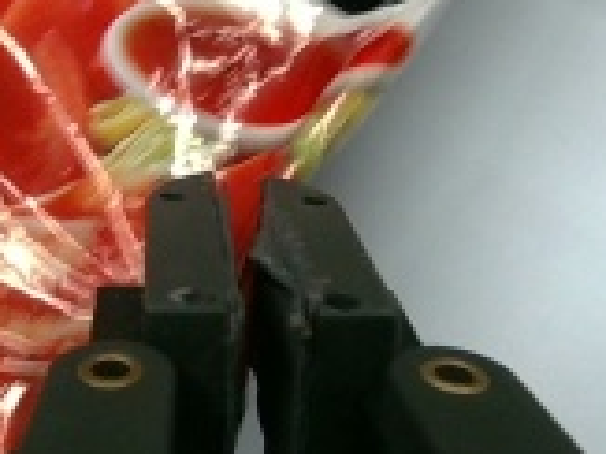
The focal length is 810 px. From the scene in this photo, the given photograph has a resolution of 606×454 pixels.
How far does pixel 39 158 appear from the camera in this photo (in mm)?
109

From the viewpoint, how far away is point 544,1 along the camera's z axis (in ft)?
0.67

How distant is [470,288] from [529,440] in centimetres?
9.0

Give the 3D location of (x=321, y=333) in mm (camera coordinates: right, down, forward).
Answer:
(1, 9, 74)

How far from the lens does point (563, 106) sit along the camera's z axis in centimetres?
18.3

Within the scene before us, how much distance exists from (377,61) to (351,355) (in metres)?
0.06

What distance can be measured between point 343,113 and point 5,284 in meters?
0.05

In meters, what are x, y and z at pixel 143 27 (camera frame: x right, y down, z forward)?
(-0.025, -0.031, 0.123)

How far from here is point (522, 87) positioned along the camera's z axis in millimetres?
187

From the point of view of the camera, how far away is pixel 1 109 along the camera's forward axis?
0.11m

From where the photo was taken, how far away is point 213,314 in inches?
2.87

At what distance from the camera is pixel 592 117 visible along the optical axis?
0.595 feet

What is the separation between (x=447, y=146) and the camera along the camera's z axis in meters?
0.17

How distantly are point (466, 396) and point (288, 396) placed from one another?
1.7 cm

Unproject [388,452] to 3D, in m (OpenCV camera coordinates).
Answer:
(0.007, 0.019, 0.071)

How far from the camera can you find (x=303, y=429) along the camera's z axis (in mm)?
77

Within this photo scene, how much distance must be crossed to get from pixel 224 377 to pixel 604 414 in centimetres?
8.7

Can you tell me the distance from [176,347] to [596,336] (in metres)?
0.10
